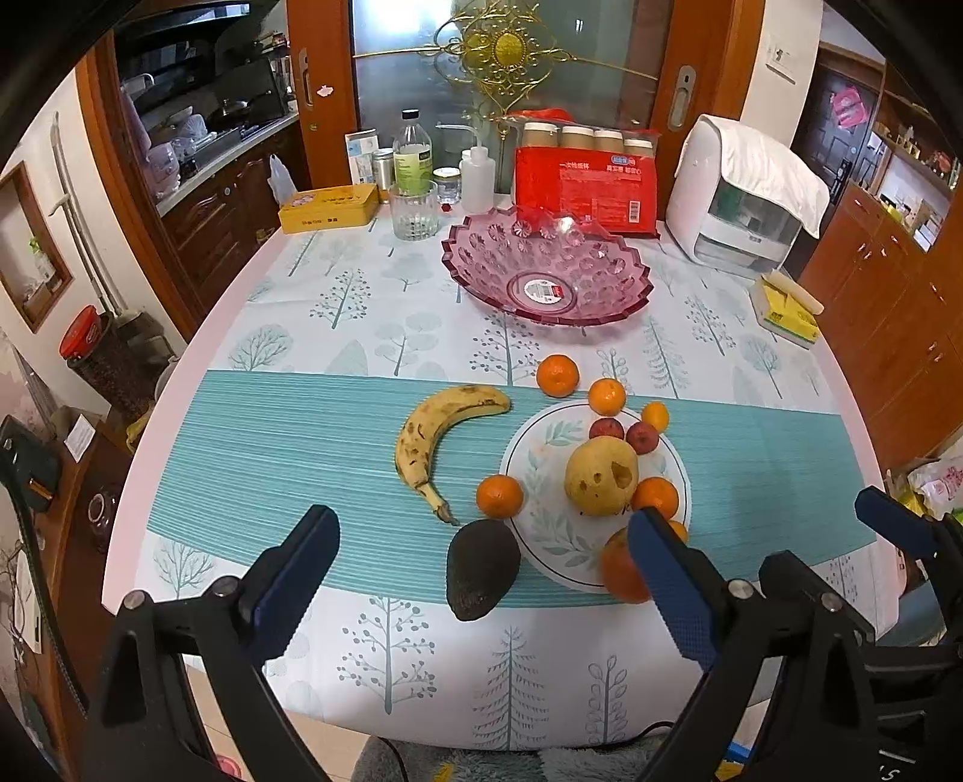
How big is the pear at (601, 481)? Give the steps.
Actual size ≈ 7.0 cm
Opposite edges: (601, 435), (601, 517)
Apparent size = 517 - 435 = 82 px
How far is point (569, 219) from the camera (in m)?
0.511
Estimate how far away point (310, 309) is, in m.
0.468
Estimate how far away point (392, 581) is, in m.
0.286
